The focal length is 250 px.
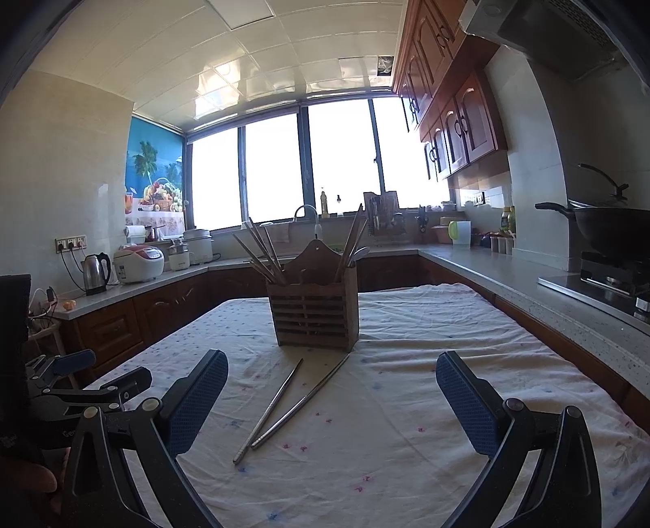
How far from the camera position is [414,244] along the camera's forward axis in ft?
5.648

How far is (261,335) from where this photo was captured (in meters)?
0.498

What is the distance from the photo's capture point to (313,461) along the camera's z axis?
183 mm

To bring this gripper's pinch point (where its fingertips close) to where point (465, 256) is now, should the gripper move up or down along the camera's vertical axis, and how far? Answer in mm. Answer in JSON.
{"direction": "up", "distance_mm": 136}

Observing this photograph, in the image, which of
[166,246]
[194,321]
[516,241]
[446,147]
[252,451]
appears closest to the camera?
[252,451]

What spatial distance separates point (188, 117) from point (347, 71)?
5.370 ft

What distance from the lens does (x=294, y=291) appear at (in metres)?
0.414

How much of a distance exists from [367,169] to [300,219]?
750 millimetres

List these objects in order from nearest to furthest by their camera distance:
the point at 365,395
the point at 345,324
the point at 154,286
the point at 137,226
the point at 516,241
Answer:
the point at 365,395
the point at 345,324
the point at 516,241
the point at 154,286
the point at 137,226

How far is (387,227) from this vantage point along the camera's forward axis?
1.776 metres

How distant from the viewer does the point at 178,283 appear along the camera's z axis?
132.5 cm

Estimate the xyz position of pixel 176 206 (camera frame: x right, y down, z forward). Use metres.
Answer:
(-1.573, -0.735, 2.136)

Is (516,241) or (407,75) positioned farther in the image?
(407,75)

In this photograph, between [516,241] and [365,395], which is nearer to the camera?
[365,395]

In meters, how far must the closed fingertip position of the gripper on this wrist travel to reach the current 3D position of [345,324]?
0.269

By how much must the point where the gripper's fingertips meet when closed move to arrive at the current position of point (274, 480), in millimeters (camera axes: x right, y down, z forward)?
(-49, 136, 30)

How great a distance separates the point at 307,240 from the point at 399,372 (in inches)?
71.15

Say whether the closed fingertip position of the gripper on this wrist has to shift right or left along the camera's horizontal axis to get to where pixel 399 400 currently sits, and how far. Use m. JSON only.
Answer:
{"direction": "right", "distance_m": 0.079}

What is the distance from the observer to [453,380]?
0.087 meters

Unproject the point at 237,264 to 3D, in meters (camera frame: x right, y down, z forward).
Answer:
(-0.627, -0.099, 1.604)

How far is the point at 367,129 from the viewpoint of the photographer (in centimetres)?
201.4

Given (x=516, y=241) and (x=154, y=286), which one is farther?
(x=154, y=286)

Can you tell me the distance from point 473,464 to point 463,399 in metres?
0.149

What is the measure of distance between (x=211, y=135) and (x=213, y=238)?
1.155 metres

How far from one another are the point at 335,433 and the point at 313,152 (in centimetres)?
232.4

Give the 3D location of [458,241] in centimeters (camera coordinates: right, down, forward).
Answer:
(72.2, -21.0, 126.8)

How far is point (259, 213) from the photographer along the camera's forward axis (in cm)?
229.1
